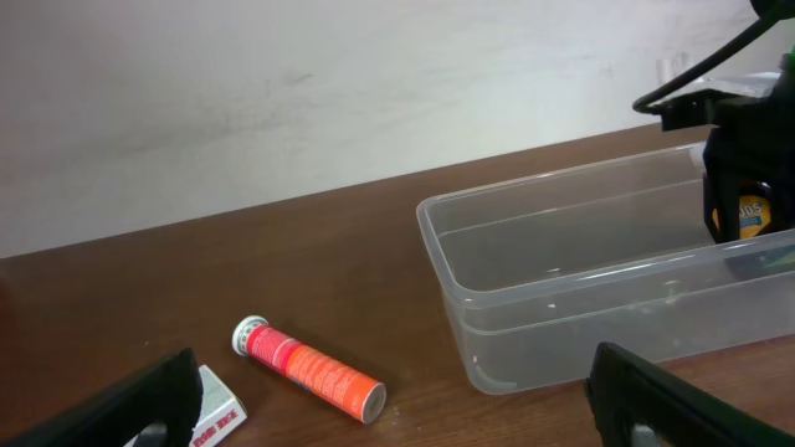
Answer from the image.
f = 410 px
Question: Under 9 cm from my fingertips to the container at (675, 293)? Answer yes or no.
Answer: No

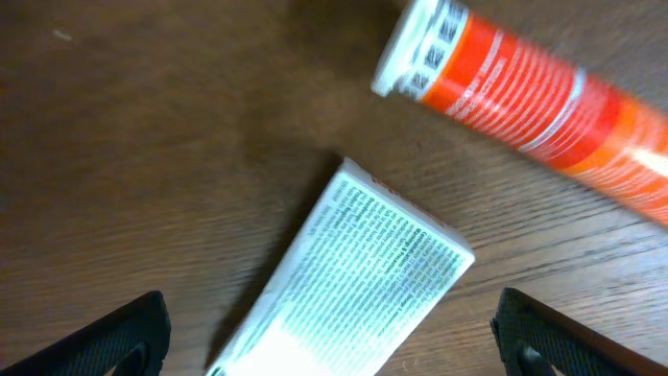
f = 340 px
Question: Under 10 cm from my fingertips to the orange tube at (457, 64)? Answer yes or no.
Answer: Yes

